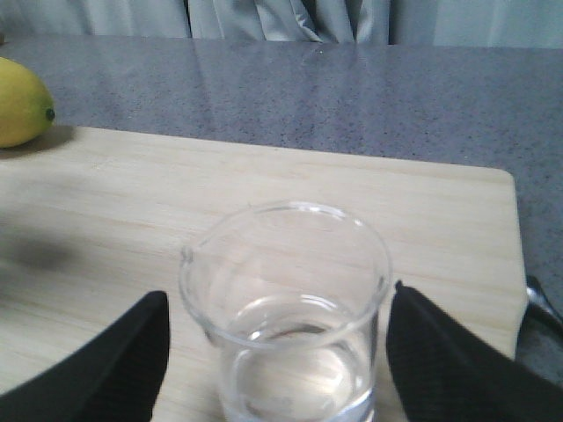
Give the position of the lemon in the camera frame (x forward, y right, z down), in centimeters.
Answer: 28.6, -17.0, -6.6
